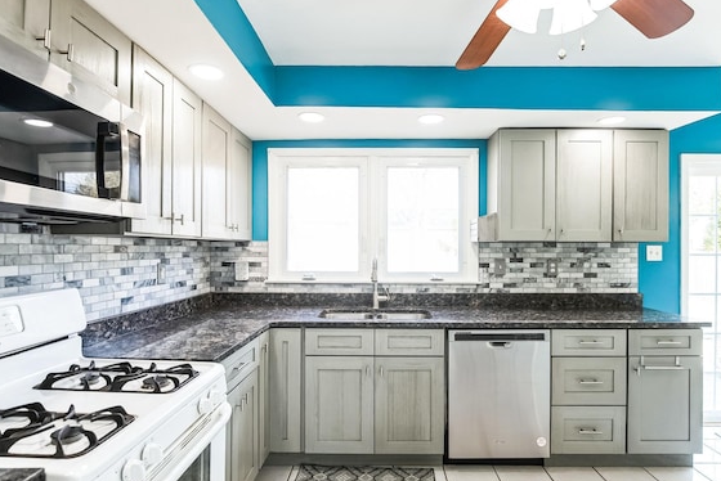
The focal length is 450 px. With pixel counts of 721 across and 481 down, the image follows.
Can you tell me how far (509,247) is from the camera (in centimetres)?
322

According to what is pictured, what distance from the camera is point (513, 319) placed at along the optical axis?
2671mm

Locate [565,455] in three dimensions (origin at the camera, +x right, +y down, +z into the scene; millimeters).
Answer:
(1208, 1270, 2621)

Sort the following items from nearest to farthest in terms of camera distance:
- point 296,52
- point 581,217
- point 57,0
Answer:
1. point 57,0
2. point 296,52
3. point 581,217

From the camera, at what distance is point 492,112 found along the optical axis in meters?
2.64

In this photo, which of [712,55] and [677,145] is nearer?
[712,55]

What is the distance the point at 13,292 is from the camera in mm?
1524

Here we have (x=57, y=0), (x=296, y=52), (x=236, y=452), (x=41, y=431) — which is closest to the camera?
(x=41, y=431)

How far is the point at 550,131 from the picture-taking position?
9.54ft

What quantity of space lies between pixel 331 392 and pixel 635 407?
69.8 inches

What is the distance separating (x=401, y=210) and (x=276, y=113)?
115 cm

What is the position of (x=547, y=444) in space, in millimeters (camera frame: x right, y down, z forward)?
(1086, 1185, 2584)

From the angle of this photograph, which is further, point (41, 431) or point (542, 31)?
point (542, 31)

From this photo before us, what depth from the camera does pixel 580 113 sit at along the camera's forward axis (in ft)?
8.66

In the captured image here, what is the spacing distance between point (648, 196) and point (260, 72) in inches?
99.0

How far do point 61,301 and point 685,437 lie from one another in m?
3.28

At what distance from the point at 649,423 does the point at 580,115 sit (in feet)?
6.08

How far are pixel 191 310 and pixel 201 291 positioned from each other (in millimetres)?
237

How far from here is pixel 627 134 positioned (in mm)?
2903

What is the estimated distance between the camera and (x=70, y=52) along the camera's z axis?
4.42 ft

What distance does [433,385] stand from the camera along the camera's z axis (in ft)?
8.52

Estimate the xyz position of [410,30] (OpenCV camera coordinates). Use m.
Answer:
(0.24, -1.03, 2.19)

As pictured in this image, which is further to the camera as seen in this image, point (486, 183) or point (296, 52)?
point (486, 183)
